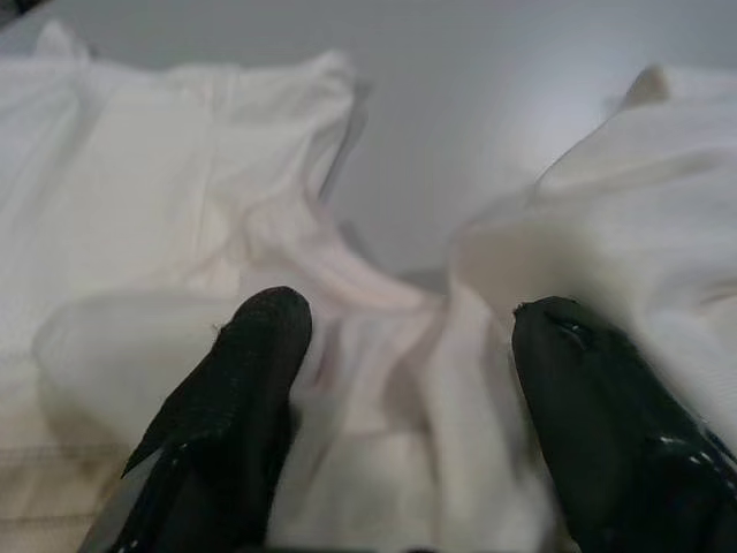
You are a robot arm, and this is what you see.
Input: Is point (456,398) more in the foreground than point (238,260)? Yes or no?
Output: Yes
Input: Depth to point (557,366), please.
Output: The distance between the lens and point (557,366) is 7.6 cm.
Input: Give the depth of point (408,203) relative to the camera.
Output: From the lens, point (408,203) is about 19.9 cm away.
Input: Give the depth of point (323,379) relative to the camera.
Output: The estimated depth of point (323,379) from the camera is 10.1 cm.
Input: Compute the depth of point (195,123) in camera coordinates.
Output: Looking through the camera, point (195,123) is about 23.0 cm away.
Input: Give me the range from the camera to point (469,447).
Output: The distance between the camera and point (469,447) comes out to 8.1 cm.
